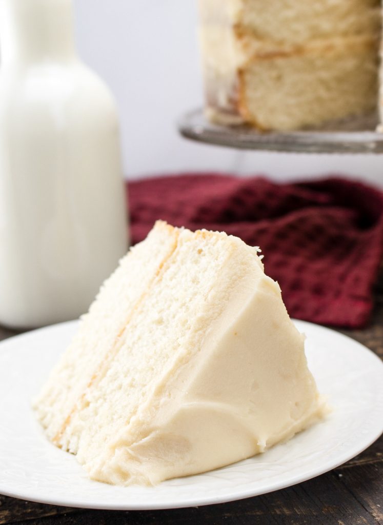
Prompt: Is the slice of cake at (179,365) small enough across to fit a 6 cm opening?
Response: Nope

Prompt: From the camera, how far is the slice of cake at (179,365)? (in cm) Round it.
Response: 40 cm

